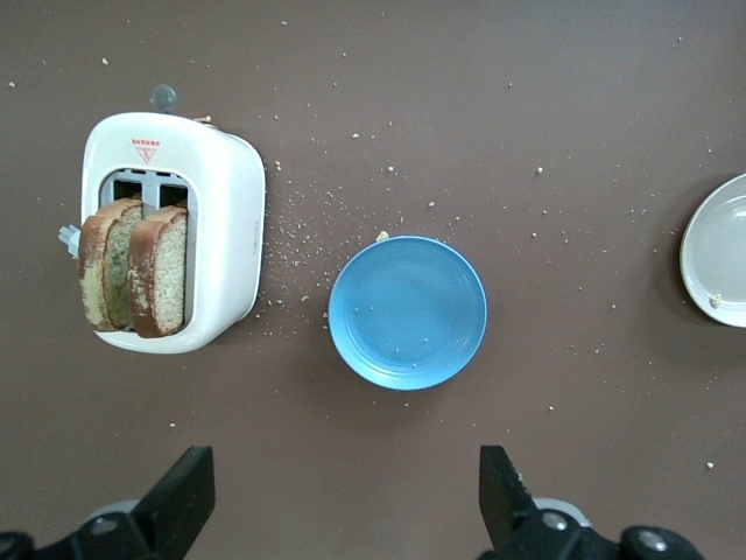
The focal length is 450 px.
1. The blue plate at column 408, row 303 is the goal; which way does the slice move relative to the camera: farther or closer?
farther
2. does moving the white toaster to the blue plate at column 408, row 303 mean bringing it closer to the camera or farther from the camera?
farther
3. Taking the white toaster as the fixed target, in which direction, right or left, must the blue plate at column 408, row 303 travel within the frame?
left
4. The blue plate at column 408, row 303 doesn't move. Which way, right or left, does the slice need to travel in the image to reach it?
right
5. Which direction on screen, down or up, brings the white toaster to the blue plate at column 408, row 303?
down
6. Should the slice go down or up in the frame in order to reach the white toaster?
up
